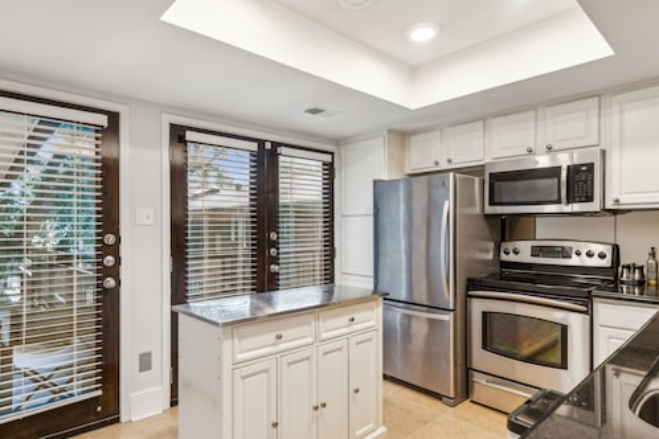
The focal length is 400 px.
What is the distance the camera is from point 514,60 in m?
2.49

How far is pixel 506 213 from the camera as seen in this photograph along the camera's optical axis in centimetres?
302

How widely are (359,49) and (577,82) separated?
1.35m

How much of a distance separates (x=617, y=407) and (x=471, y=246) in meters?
2.31

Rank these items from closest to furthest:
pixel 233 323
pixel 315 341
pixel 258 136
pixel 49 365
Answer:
1. pixel 233 323
2. pixel 315 341
3. pixel 49 365
4. pixel 258 136

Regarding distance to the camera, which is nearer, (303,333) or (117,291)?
(303,333)

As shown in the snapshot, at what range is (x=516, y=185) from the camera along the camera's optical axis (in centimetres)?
296

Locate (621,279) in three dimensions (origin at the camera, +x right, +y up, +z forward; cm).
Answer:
(195, -41, 270)

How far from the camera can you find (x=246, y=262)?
333cm

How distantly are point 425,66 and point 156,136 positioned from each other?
198cm

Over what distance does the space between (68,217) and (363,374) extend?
2030 mm

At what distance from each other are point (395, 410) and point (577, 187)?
1.96m

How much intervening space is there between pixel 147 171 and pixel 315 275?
5.86 feet

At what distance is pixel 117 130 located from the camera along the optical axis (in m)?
2.73

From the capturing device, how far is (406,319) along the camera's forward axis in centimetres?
318

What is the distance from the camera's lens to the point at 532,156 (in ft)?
9.44

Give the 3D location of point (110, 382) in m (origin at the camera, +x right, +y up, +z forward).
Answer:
(-1.45, -1.08, 2.63)

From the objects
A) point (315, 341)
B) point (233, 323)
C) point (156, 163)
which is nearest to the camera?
point (233, 323)

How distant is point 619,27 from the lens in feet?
6.09

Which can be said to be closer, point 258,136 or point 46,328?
point 46,328

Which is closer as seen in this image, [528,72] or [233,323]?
[233,323]

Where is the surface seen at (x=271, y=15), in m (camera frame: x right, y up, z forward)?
(-0.30, 1.07, 2.15)

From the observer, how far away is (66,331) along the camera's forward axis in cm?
248
